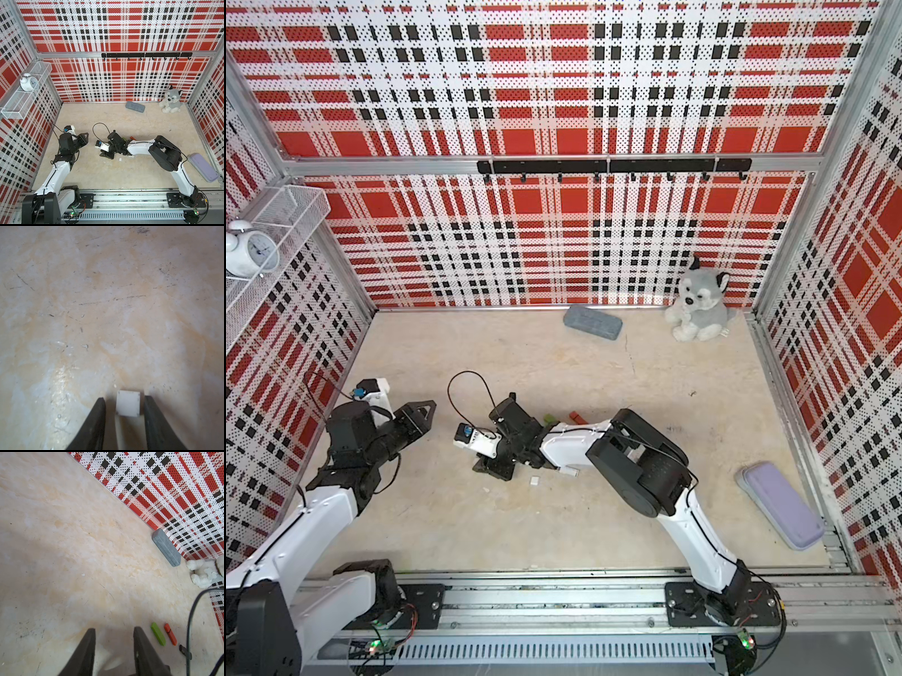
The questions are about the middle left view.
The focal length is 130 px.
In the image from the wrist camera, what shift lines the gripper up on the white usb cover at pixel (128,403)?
0.3 cm right, 0.1 cm up
